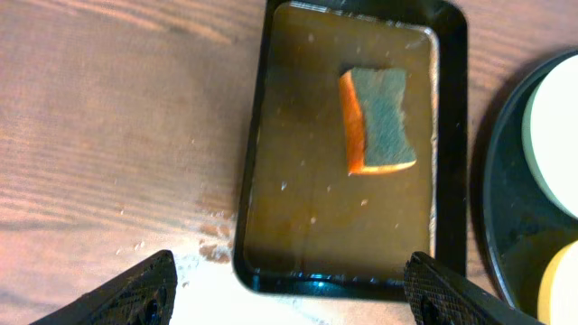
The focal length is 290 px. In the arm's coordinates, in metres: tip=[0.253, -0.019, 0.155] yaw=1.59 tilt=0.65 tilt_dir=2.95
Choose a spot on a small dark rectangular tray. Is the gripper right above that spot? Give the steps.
Small dark rectangular tray: pixel (432, 13)
Going straight down, the gripper lands at: (260, 234)
Gap right in the picture ≈ 0.158 m
Gap up in the picture ≈ 0.208 m
Picture right, in the arm's axes = (cos(yaw), sin(yaw)) = (cos(1.59), sin(1.59)) = (-0.019, 1.000)
Picture up, in the arm's axes = (-sin(yaw), cos(yaw)) = (-1.000, -0.019)
Move = gap right × picture right + gap up × picture up = 0.158 × (-0.019, 1.000) + 0.208 × (-1.000, -0.019) = (-0.211, 0.154) m
Target = tip + move = (0.253, -0.019) + (-0.211, 0.154) = (0.042, 0.135) m
Distance to move = √((-0.211)² + 0.154²) = 0.261 m
Lined up (within 0.02 m)? 0.261 ≥ 0.02, so no
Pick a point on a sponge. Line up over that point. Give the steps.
Sponge: pixel (372, 88)
Going straight down, the gripper lands at: (260, 234)
Gap right in the picture ≈ 0.091 m
Gap up in the picture ≈ 0.124 m
Picture right, in the arm's axes = (cos(yaw), sin(yaw)) = (cos(1.59), sin(1.59)) = (-0.019, 1.000)
Picture up, in the arm's axes = (-sin(yaw), cos(yaw)) = (-1.000, -0.019)
Move = gap right × picture right + gap up × picture up = 0.091 × (-0.019, 1.000) + 0.124 × (-1.000, -0.019) = (-0.126, 0.089) m
Target = tip + move = (0.253, -0.019) + (-0.126, 0.089) = (0.127, 0.070) m
Distance to move = √((-0.126)² + 0.089²) = 0.154 m
Already lined up (within 0.02 m)? 0.154 ≥ 0.02, so no
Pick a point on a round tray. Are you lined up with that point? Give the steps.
Round tray: pixel (530, 229)
Going straight down, the gripper lands at: (260, 234)
Gap right in the picture ≈ 0.263 m
Gap up in the picture ≈ 0.003 m
Picture right, in the arm's axes = (cos(yaw), sin(yaw)) = (cos(1.59), sin(1.59)) = (-0.019, 1.000)
Picture up, in the arm's axes = (-sin(yaw), cos(yaw)) = (-1.000, -0.019)
Move = gap right × picture right + gap up × picture up = 0.263 × (-0.019, 1.000) + 0.003 × (-1.000, -0.019) = (-0.008, 0.263) m
Target = tip + move = (0.253, -0.019) + (-0.008, 0.263) = (0.245, 0.244) m
Distance to move = √((-0.008)² + 0.263²) = 0.263 m
Lined up (within 0.02 m)? 0.263 ≥ 0.02, so no
